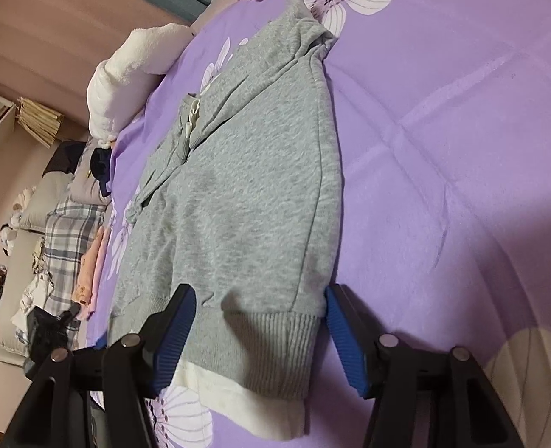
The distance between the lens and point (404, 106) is 11.7 cm.
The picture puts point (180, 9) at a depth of 91.9 cm.
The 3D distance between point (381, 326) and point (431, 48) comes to 16.0 cm.
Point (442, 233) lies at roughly 8.6 cm from the camera.
